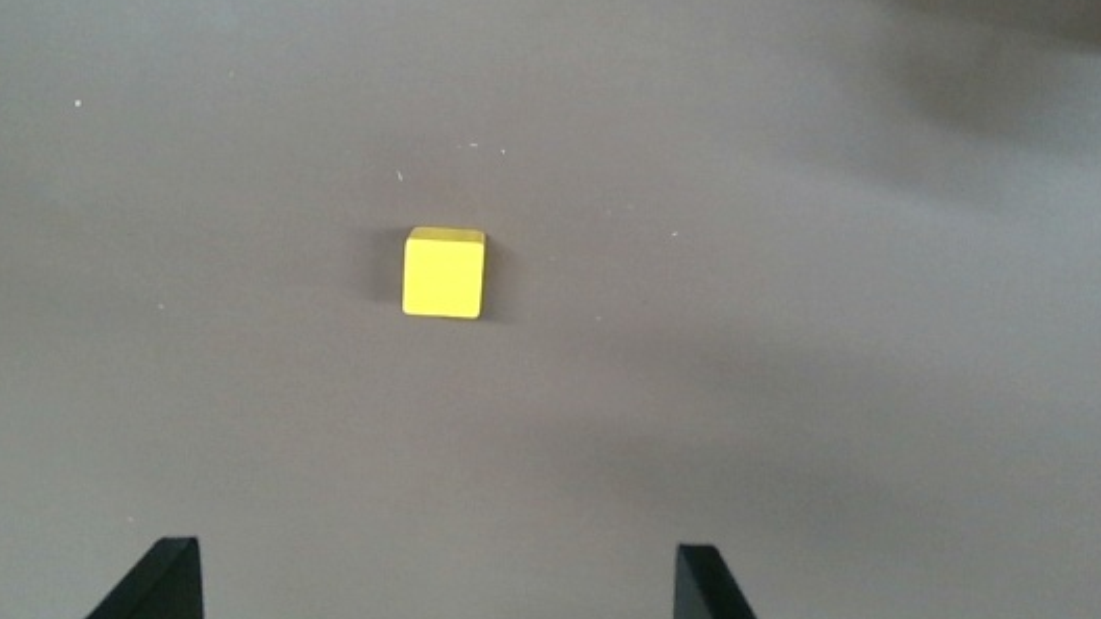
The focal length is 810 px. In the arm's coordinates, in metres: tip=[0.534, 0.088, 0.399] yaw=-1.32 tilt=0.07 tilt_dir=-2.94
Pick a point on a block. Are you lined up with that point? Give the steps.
Block: at (445, 257)
Going straight down, the gripper lands at: (478, 258)
Gap right in the image ≈ -0.020 m
Gap up in the image ≈ 0.001 m
Image right, in the arm's axes = (cos(yaw), sin(yaw)) = (cos(-1.32), sin(-1.32)) = (0.248, -0.969)
Image up, in the arm's axes = (-sin(yaw), cos(yaw)) = (0.969, 0.248)
Move = gap right × image right + gap up × image up = -0.020 × (0.248, -0.969) + 0.001 × (0.969, 0.248) = (-0.004, 0.020) m
Goal = tip + move = (0.534, 0.088) + (-0.004, 0.020) = (0.530, 0.108) m
Distance to move = √((-0.004)² + 0.020²) = 0.02040 m
Lined up (within 0.02 m)? 0.02040 ≥ 0.02, so no
